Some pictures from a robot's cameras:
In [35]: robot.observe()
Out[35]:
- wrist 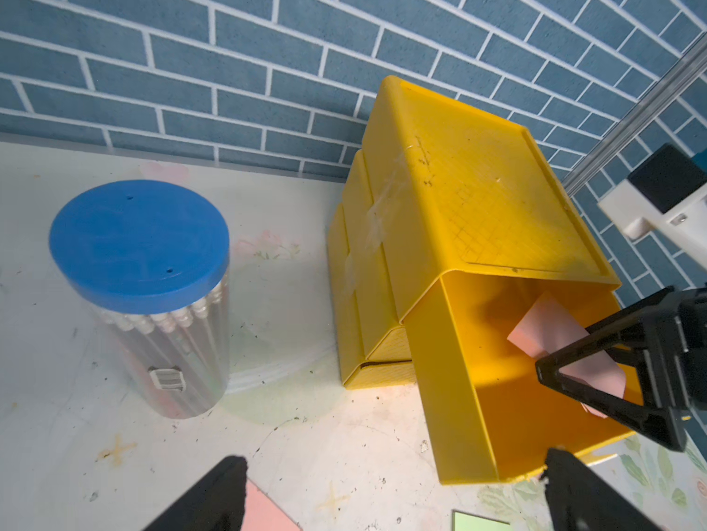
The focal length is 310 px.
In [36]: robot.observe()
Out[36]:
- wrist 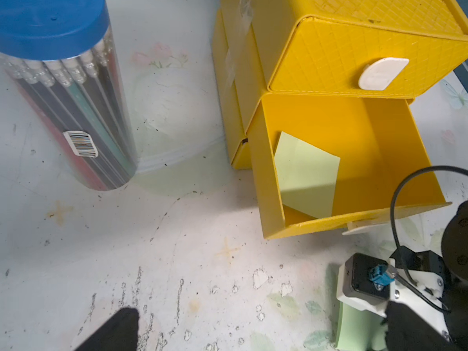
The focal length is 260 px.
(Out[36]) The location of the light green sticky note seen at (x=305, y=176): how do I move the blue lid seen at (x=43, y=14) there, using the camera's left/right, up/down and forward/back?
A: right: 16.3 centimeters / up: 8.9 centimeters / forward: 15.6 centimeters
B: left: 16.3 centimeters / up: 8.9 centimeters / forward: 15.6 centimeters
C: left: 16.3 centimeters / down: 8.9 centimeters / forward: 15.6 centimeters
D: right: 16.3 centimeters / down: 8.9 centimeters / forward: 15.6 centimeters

D

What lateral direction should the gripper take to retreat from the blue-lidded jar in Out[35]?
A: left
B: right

B

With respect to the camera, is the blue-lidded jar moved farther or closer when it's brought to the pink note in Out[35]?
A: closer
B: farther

B

